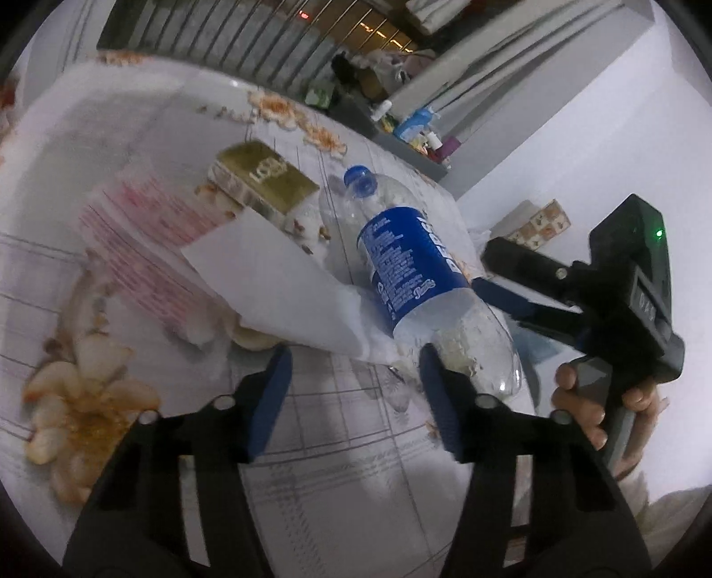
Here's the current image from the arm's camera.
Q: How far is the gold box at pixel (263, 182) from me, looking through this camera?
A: 6.6 inches.
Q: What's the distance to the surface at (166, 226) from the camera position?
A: 5.3 inches.
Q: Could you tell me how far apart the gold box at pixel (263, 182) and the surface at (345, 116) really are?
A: 42.8 inches.
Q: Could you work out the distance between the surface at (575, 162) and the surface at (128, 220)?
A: 81.7 inches.
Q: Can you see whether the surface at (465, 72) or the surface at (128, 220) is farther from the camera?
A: The surface at (465, 72).
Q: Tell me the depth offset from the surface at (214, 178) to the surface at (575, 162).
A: 42.2 inches.
